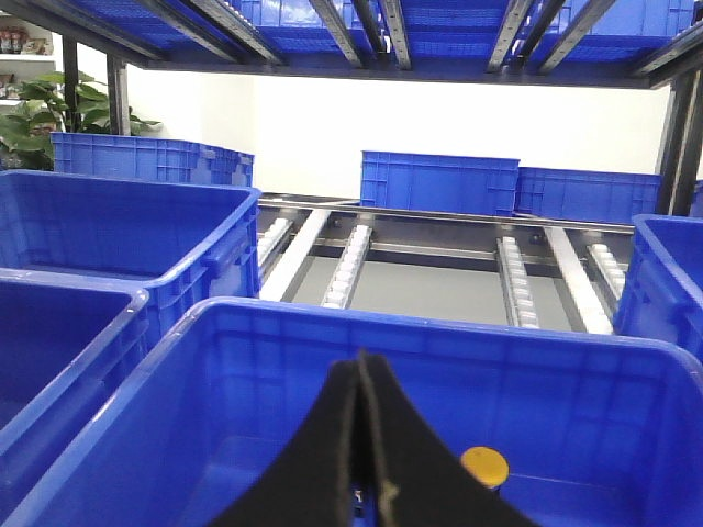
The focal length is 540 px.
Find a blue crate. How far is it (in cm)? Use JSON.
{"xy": [413, 181], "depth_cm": 142.5}
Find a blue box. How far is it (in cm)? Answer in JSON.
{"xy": [179, 242], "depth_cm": 83.6}
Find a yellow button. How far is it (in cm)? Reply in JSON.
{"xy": [484, 461], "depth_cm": 43.3}
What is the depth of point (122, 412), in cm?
36.6
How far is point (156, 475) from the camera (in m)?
0.419
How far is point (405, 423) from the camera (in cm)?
8.6
